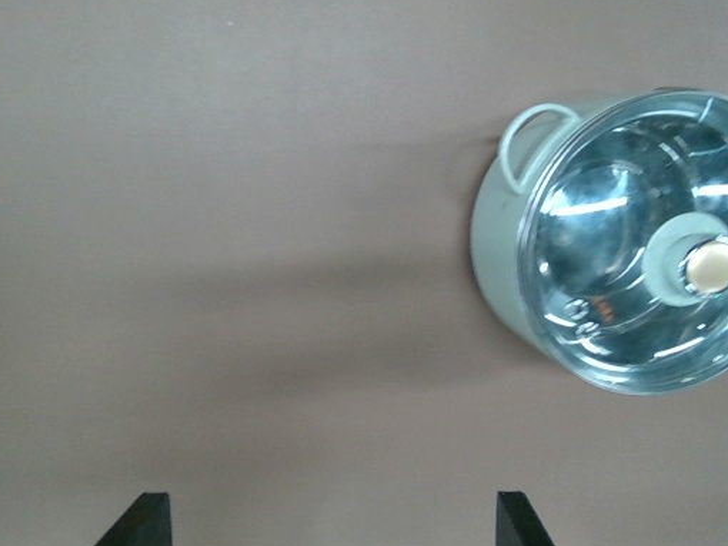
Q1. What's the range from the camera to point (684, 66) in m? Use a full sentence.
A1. The camera sees point (684, 66) at a depth of 0.544 m.

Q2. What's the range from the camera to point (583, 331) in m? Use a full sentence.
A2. The camera sees point (583, 331) at a depth of 0.448 m.

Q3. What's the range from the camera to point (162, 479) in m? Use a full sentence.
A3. The camera sees point (162, 479) at a depth of 0.566 m.

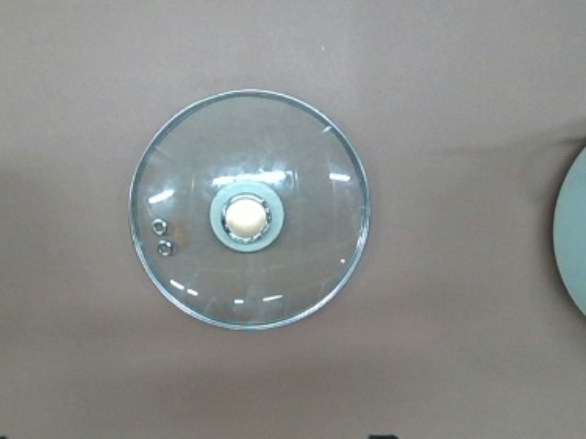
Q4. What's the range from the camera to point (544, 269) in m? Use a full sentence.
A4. The camera sees point (544, 269) at a depth of 0.630 m.

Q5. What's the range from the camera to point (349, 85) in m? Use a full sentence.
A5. The camera sees point (349, 85) at a depth of 0.604 m.

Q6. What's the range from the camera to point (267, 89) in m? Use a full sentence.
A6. The camera sees point (267, 89) at a depth of 0.600 m.

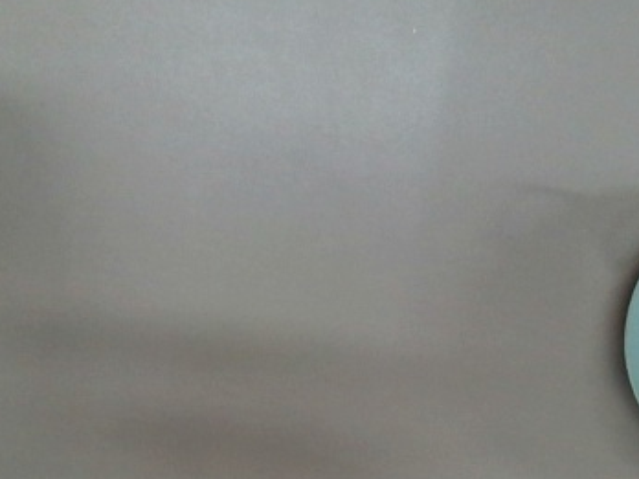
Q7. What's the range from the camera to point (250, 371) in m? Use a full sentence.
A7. The camera sees point (250, 371) at a depth of 0.605 m.

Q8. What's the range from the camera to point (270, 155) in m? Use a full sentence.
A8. The camera sees point (270, 155) at a depth of 0.591 m.

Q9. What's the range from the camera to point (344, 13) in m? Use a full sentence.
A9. The camera sees point (344, 13) at a depth of 0.586 m.

